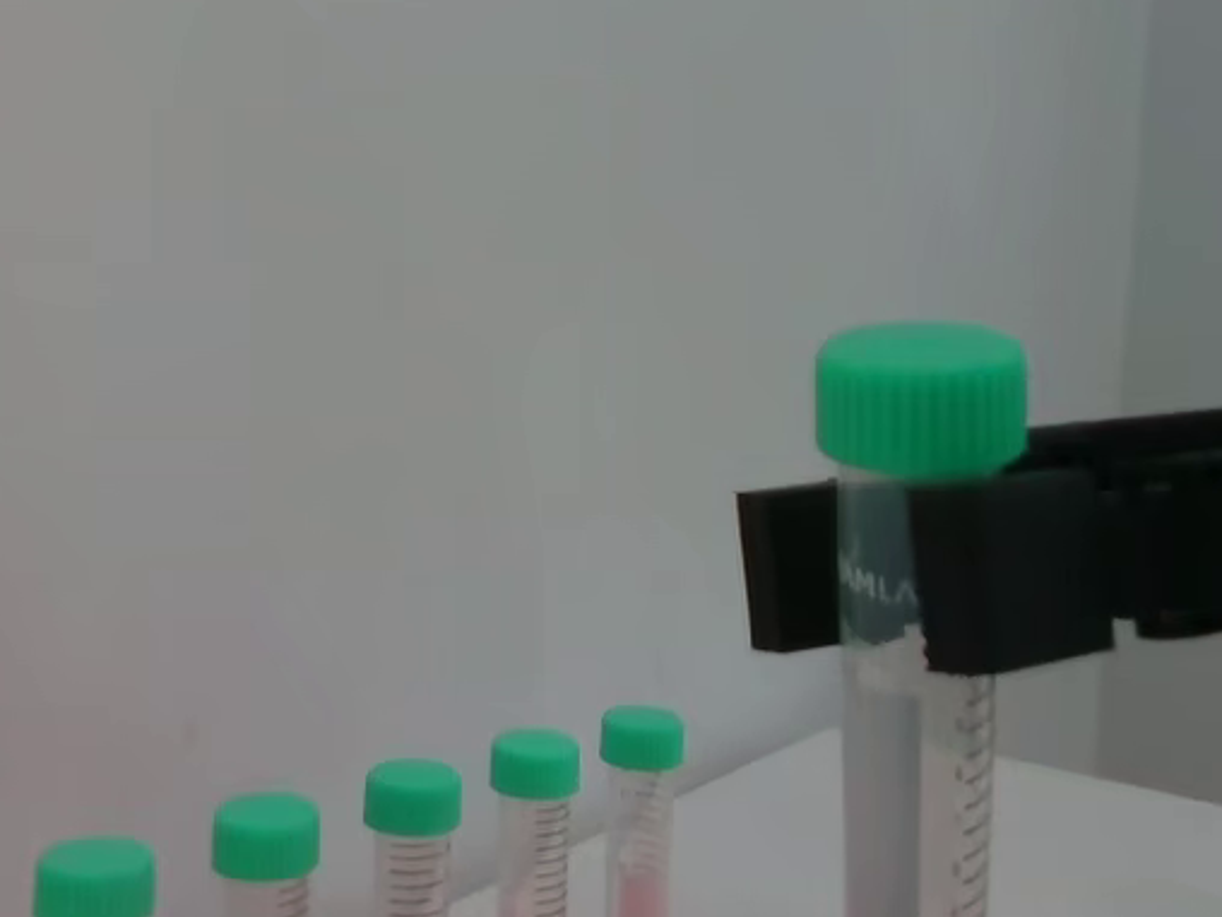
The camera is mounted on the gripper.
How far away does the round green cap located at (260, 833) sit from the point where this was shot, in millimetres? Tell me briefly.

The round green cap located at (260, 833) lies at roughly 286 mm from the camera.

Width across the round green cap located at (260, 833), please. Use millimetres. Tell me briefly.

The width of the round green cap located at (260, 833) is 21 mm.

